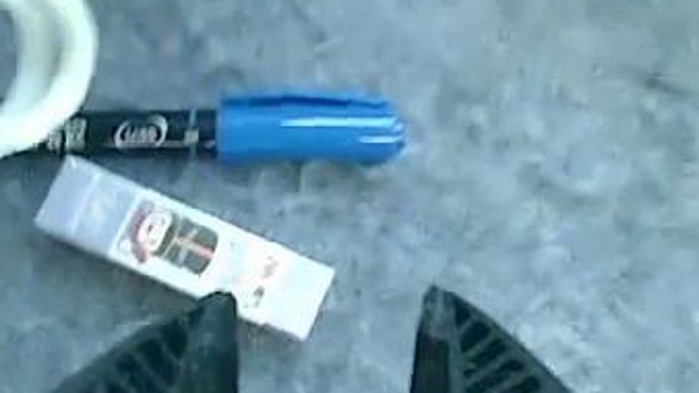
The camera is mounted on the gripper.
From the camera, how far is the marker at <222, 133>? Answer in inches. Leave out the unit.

8.0

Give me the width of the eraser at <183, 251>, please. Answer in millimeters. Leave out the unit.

16

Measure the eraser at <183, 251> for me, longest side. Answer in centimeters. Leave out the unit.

6.1

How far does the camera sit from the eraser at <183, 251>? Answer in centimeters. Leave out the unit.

19.3

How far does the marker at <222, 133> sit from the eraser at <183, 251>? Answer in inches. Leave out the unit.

1.1

